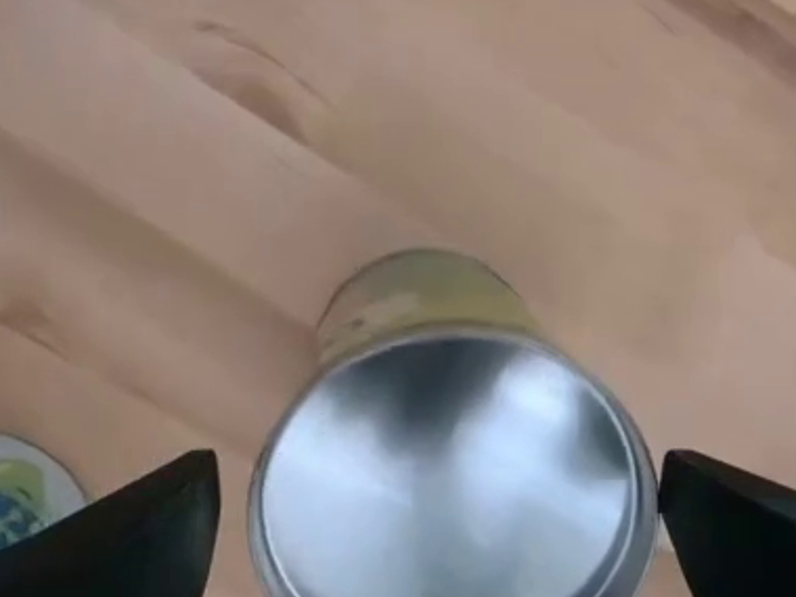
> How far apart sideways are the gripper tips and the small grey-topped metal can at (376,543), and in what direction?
0.5 inches left or so.
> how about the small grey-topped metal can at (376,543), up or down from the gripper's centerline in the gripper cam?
Go down to aim at the small grey-topped metal can at (376,543).
